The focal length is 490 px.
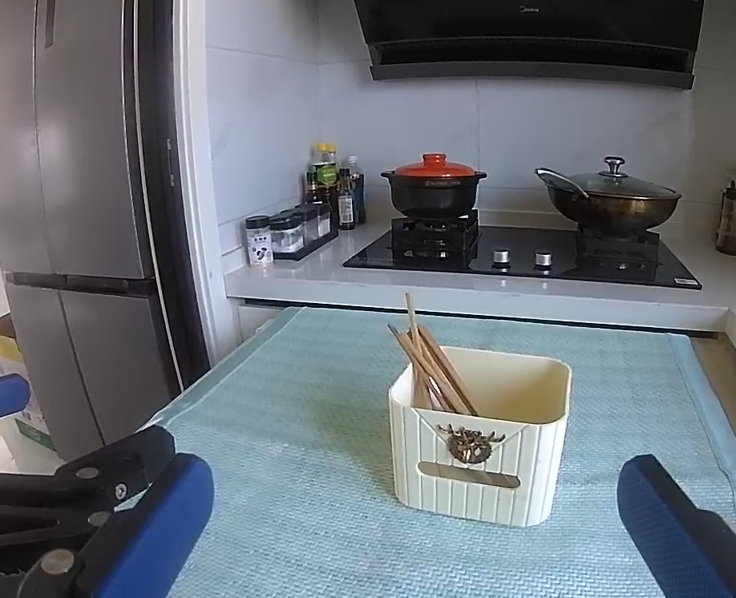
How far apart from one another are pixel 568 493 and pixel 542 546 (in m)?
0.081

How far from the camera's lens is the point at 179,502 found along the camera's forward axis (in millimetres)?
102

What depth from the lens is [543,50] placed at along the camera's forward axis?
1.086 metres

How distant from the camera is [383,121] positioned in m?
1.384

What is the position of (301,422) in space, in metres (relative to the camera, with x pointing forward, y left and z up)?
(0.617, 0.087, -0.158)

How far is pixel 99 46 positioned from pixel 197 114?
363mm

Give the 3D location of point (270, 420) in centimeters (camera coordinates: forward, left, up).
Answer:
(62.7, 12.9, -15.8)

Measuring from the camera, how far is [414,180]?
3.532 ft

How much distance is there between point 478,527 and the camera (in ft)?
1.408

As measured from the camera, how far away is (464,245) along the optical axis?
3.606ft

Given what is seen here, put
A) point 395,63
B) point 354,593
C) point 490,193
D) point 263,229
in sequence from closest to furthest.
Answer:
point 354,593 → point 263,229 → point 395,63 → point 490,193

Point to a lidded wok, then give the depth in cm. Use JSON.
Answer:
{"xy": [610, 205], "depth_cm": 89.5}

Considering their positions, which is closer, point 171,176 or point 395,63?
point 171,176

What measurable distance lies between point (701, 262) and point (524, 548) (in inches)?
35.52

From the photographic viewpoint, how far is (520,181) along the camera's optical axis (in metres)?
1.315

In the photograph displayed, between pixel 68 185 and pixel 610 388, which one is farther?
pixel 68 185

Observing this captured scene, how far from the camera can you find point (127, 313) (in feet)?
3.687

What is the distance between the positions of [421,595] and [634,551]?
7.94 inches
